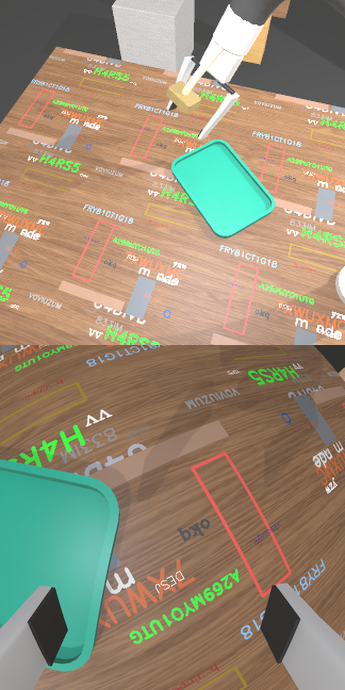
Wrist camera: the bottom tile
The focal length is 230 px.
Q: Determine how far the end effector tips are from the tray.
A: Estimated at 13.1 cm.
